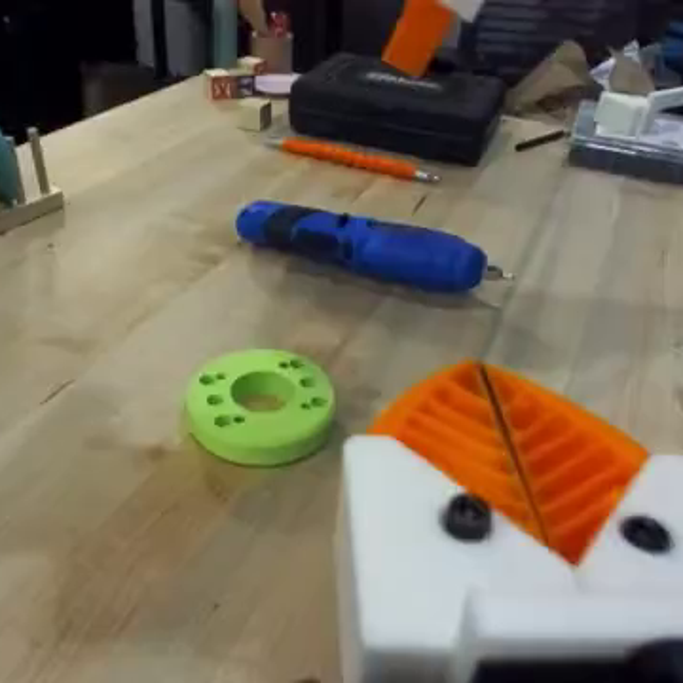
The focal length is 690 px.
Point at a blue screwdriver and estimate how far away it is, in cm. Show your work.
Position in the image: (406, 255)
Edge pixels: (238, 222), (511, 276)
Apparent size = √((511 − 238)² + (276 − 222)²) = 278 px
Physical size ≈ 23.3 cm
Distance = focal length × physical size / apparent size = 690 × 23.3 / 278 = 57.8 cm
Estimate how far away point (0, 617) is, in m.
0.306
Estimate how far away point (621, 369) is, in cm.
48.5
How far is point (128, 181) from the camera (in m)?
0.690
